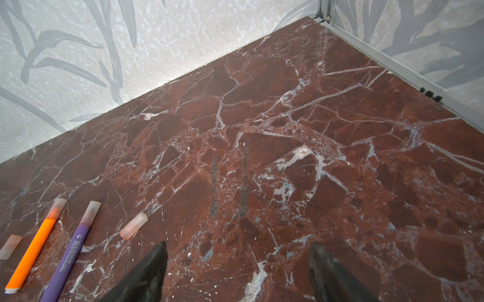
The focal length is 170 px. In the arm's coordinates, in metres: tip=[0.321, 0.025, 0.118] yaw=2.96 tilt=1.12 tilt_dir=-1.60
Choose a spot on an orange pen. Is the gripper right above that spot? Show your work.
Orange pen: pixel (34, 254)
Where the gripper would land: (267, 265)
Gap right in the picture: about -0.374 m
Gap up in the picture: about 0.027 m
Picture right, in the arm's axes = (cos(yaw), sin(yaw)) = (cos(2.96), sin(2.96)) = (-0.984, 0.181)
Picture up, in the arm's axes = (-sin(yaw), cos(yaw)) = (-0.181, -0.984)
Move = gap right * picture right + gap up * picture up = -0.374 * (-0.984, 0.181) + 0.027 * (-0.181, -0.984) = (0.363, -0.094) m
New position = tip + move = (0.321, 0.025) + (0.363, -0.094) = (0.684, -0.069) m
Length of the move = sqrt(0.363^2 + (-0.094)^2) = 0.375 m
Lined up (within 0.02 m)? 0.375 >= 0.02, so no
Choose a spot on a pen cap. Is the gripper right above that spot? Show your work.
Pen cap: pixel (59, 201)
Where the gripper would land: (267, 265)
Gap right in the picture: about -0.375 m
Gap up in the picture: about 0.107 m
Picture right, in the arm's axes = (cos(yaw), sin(yaw)) = (cos(2.96), sin(2.96)) = (-0.984, 0.181)
Picture up, in the arm's axes = (-sin(yaw), cos(yaw)) = (-0.181, -0.984)
Move = gap right * picture right + gap up * picture up = -0.375 * (-0.984, 0.181) + 0.107 * (-0.181, -0.984) = (0.350, -0.173) m
New position = tip + move = (0.321, 0.025) + (0.350, -0.173) = (0.671, -0.148) m
Length of the move = sqrt(0.350^2 + (-0.173)^2) = 0.390 m
Lined up (within 0.02 m)? 0.390 >= 0.02, so no
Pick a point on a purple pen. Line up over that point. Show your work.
Purple pen: pixel (56, 284)
Where the gripper would land: (267, 265)
Gap right in the picture: about -0.287 m
Gap up in the picture: about -0.012 m
Picture right, in the arm's axes = (cos(yaw), sin(yaw)) = (cos(2.96), sin(2.96)) = (-0.984, 0.181)
Picture up, in the arm's axes = (-sin(yaw), cos(yaw)) = (-0.181, -0.984)
Move = gap right * picture right + gap up * picture up = -0.287 * (-0.984, 0.181) + (-0.012) * (-0.181, -0.984) = (0.285, -0.040) m
New position = tip + move = (0.321, 0.025) + (0.285, -0.040) = (0.606, -0.015) m
Length of the move = sqrt(0.285^2 + (-0.040)^2) = 0.288 m
Lined up to begin with (within 0.02 m)? 0.288 >= 0.02, so no
